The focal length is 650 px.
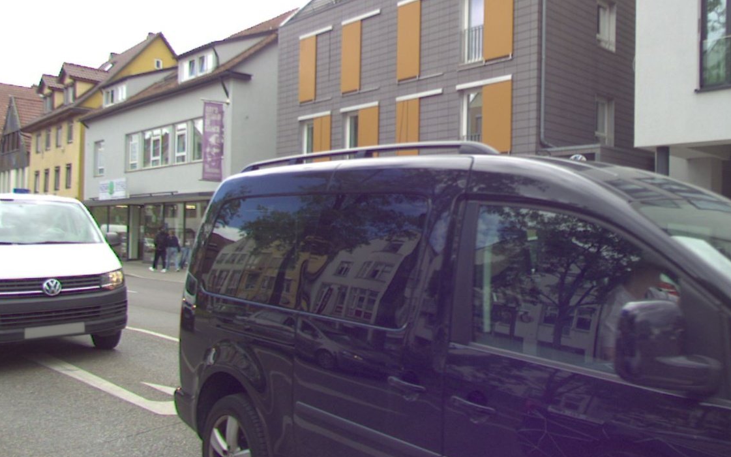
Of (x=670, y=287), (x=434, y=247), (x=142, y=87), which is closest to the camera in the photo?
(x=434, y=247)

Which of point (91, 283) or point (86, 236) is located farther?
point (86, 236)

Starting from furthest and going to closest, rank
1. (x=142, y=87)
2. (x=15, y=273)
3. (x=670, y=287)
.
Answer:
(x=142, y=87) → (x=15, y=273) → (x=670, y=287)

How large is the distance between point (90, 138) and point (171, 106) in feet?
34.2

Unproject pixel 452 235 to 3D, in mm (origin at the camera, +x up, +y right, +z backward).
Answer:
(-25, 326, -2376)

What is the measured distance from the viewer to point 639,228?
189 centimetres

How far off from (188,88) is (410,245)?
2899cm

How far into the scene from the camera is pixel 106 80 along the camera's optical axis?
44358 millimetres

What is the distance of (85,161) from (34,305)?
117 ft

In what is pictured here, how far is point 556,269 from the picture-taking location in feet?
7.82

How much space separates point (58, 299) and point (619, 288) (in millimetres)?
6510

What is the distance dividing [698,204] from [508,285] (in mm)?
1904

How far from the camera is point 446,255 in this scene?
234 centimetres

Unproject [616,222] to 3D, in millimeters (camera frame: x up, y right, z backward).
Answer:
(17, 776, -1933)

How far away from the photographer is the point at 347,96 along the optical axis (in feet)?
69.7

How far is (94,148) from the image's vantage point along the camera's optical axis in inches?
1552

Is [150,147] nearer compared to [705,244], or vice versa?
[705,244]

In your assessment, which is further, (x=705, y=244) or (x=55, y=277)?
(x=55, y=277)

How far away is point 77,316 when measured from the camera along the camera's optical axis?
24.9 feet

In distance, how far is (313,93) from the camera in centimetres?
2266

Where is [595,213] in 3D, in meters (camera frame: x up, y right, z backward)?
(0.04, 0.70, -1.91)

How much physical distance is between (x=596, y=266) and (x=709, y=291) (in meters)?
0.73

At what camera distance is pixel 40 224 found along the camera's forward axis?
30.1 ft
